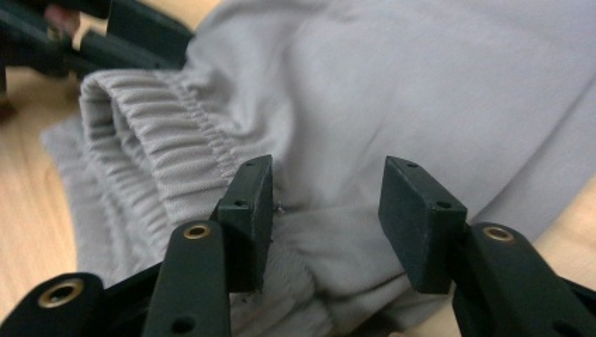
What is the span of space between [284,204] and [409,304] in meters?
0.051

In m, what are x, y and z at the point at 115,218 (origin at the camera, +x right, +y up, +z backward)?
(-0.070, -0.019, -0.117)

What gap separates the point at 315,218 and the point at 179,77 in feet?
0.270

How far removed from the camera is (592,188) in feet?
0.373

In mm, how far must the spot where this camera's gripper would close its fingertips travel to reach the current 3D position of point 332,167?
12

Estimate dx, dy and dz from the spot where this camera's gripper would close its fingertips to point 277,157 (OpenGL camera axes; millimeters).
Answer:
(-17, 11, -6)

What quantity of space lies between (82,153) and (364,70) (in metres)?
0.144

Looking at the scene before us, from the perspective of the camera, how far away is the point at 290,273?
89 mm

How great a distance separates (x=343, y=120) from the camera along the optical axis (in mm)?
135

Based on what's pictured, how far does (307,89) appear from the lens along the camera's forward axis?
0.151 m

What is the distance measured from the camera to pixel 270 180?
9.5 centimetres

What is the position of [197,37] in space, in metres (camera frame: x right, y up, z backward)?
(-0.054, 0.071, -0.165)

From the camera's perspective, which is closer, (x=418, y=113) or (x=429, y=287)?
(x=429, y=287)

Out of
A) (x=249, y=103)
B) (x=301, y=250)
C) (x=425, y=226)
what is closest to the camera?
(x=425, y=226)

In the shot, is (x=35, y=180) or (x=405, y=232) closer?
(x=405, y=232)

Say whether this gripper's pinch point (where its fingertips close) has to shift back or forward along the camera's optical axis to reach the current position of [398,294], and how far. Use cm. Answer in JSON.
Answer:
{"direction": "back", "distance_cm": 2.3}

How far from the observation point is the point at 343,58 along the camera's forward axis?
0.528 ft

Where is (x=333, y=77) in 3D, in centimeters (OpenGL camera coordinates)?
(1.8, 4.5, -15.3)

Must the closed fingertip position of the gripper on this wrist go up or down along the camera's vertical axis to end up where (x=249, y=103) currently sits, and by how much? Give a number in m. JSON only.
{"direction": "up", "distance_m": 0.037}

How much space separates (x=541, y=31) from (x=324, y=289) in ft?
0.551

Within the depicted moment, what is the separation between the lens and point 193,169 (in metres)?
0.101

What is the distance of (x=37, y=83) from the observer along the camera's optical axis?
0.199 meters

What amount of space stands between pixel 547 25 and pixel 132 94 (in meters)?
0.197

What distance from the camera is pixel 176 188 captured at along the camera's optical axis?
97mm

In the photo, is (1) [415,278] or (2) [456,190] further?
(2) [456,190]

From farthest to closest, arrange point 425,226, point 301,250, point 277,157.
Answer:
point 277,157, point 301,250, point 425,226
